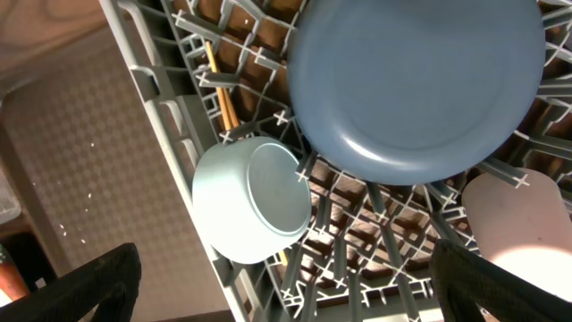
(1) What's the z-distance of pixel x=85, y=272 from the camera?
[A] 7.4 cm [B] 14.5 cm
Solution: A
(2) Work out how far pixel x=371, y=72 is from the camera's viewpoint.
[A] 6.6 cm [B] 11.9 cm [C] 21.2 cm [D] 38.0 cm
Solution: C
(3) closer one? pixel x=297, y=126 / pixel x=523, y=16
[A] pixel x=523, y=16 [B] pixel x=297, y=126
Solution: A
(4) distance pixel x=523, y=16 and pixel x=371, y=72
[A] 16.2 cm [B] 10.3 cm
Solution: B
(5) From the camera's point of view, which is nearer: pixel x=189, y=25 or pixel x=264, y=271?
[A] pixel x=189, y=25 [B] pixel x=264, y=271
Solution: A
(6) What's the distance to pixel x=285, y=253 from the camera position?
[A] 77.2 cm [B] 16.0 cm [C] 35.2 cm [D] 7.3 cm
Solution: C
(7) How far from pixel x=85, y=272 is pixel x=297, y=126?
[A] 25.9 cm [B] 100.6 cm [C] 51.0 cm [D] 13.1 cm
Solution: A
